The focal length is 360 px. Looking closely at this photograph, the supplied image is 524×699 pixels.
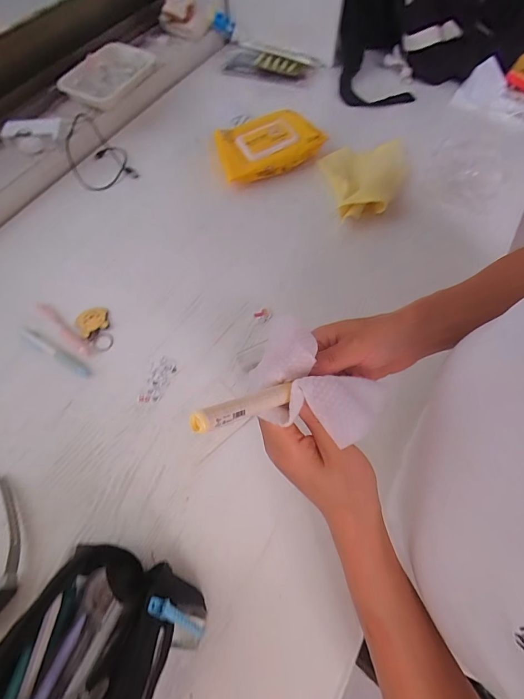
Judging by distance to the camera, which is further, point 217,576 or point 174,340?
point 174,340

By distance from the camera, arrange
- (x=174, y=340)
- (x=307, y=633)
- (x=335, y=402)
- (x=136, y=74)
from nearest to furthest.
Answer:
1. (x=335, y=402)
2. (x=307, y=633)
3. (x=174, y=340)
4. (x=136, y=74)

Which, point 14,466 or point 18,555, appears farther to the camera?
point 14,466

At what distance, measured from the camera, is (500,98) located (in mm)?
675

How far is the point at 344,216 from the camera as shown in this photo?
1.697ft

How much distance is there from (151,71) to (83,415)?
0.65 m

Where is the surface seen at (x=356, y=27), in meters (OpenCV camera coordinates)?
(0.187, -0.633, 0.702)

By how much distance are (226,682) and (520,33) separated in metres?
1.18

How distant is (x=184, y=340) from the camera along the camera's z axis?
0.47m

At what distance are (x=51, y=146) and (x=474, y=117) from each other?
0.75 meters

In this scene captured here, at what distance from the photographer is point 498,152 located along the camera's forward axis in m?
0.63

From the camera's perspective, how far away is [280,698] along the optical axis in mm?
305

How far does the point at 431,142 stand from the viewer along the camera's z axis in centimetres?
64.1

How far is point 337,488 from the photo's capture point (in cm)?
22.4

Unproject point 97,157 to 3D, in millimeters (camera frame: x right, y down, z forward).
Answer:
(-296, -347, 643)

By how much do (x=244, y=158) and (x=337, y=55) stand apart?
0.38m

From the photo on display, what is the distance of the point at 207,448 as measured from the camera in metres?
0.40

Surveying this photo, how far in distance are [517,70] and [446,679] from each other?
37.85 inches

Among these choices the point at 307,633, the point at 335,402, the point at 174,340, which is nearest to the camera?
the point at 335,402

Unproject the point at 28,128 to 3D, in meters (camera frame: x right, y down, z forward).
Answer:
(-0.371, -0.350, 0.566)

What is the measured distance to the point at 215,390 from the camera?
432mm

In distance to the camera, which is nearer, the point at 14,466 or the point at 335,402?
the point at 335,402

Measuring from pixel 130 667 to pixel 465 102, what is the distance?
955 millimetres
